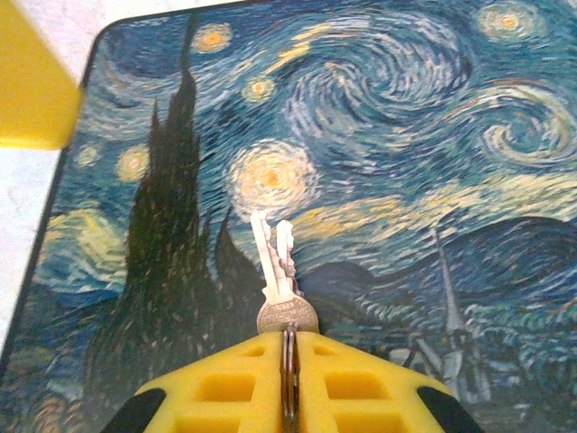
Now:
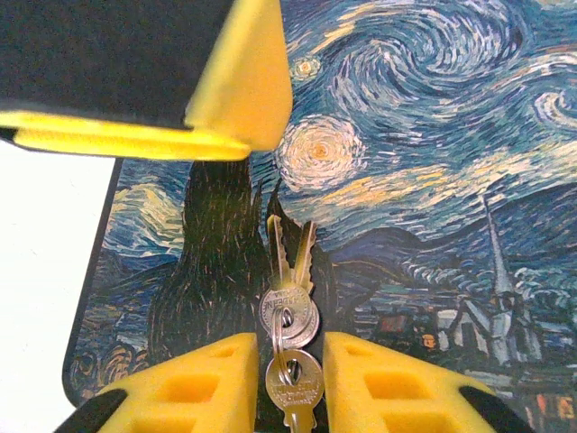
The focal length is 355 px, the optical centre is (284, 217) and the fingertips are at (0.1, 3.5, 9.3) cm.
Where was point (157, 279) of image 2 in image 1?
[95, 317]
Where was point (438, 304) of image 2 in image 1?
[391, 343]
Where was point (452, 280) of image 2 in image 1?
[404, 318]
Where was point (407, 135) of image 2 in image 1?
[360, 164]
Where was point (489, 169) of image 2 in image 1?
[440, 201]
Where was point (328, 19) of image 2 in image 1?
[283, 38]
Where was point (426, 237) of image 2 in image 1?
[379, 272]
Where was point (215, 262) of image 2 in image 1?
[161, 298]
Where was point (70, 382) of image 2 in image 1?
out of view
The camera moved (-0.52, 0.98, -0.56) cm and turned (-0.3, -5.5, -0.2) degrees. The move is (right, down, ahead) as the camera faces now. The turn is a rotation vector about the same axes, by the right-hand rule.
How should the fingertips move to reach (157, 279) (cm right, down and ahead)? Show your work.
In image 1: (95, 317)
Lens distortion: small
Without the rotation = (95, 317) rotated by (0.3, 5.5, 0.2) degrees = (137, 310)
Parallax in y = 310 - 279 = 31 px
Pixels from centre = 310 - 217 = 93 px
Depth = (focal length × move down - pixels from centre × move ahead) / parallax = (355 × 0.98 - 93 × (-0.56)) / 31 = (347.9 - (-52.08)) / 31 = 399.98 / 31 = 12.9 cm
Right of the camera = (x - centre x) × depth / focal length = (157 - 284) × 12.9 / 355 = -4.6 cm
Down from the camera = (y - centre y) × depth / focal length = (279 - 217) × 12.9 / 355 = 2.3 cm
Offset = (right, down, depth) - fingertips = (-4.6, 2.3, 12.9) - (0.1, 3.5, 9.3) = (-4.7, -1.2, 3.6) cm
Would closing now pinch that exact spot? no
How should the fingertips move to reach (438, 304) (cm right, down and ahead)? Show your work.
In image 1: (391, 343)
Lens distortion: small
Without the rotation = (391, 343) rotated by (0.3, 5.5, 0.2) degrees = (429, 346)
Parallax in y = 346 - 304 = 42 px
Pixels from centre = 346 - 217 = 129 px
Depth = (focal length × move down - pixels from centre × move ahead) / parallax = (355 × 0.98 - 129 × (-0.56)) / 42 = (347.9 - (-72.24)) / 42 = 420.14 / 42 = 10.0 cm
Right of the camera = (x - centre x) × depth / focal length = (438 - 284) × 10.0 / 355 = 4.3 cm
Down from the camera = (y - centre y) × depth / focal length = (304 - 217) × 10.0 / 355 = 2.5 cm
Offset = (right, down, depth) - fingertips = (4.3, 2.5, 10.0) - (0.1, 3.5, 9.3) = (4.2, -1.0, 0.7) cm
Would closing now pinch that exact spot? maybe
